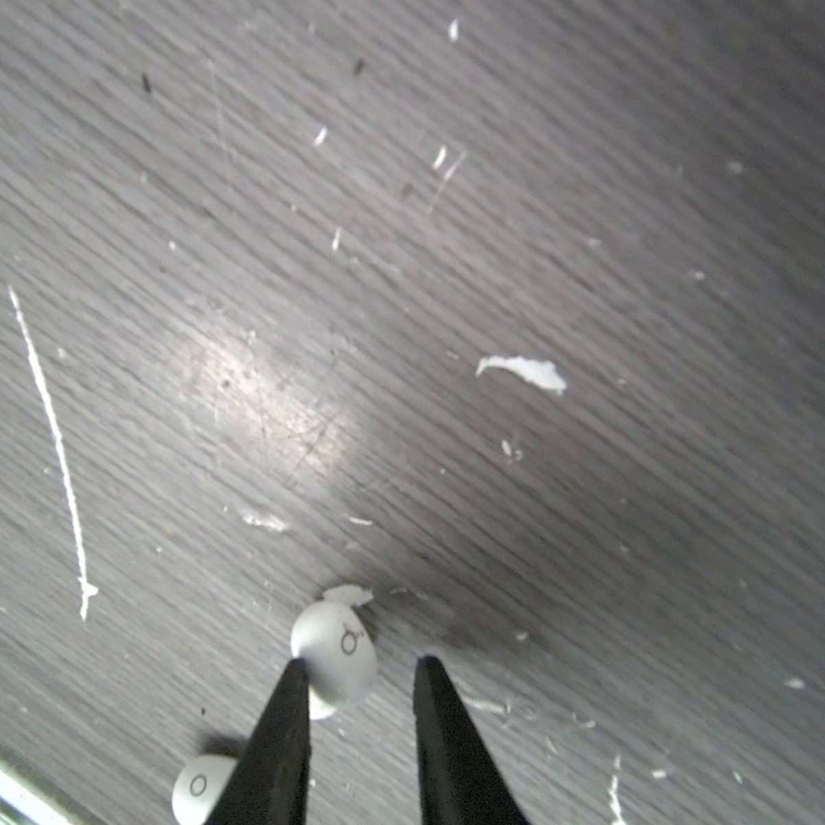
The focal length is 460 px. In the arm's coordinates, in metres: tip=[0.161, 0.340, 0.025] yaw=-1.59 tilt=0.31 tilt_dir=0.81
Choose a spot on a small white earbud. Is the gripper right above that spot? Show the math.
Small white earbud: at (328, 637)
Spot straight below the gripper: (361, 679)
Offset right in the image ≈ -0.007 m
Offset up in the image ≈ 0.007 m
Image right, in the arm's axes = (cos(yaw), sin(yaw)) = (cos(-1.59), sin(-1.59)) = (-0.019, -1.000)
Image up, in the arm's axes = (-sin(yaw), cos(yaw)) = (1.000, -0.019)
Move = offset right * image right + offset up * image up = -0.007 * (-0.019, -1.000) + 0.007 * (1.000, -0.019) = (0.007, 0.007) m
Target = tip + move = (0.161, 0.340) + (0.007, 0.007) = (0.168, 0.347) m
Length of the move = sqrt(0.007^2 + 0.007^2) = 0.010 m
Lined up (within 0.02 m)? 0.010 < 0.02, so yes
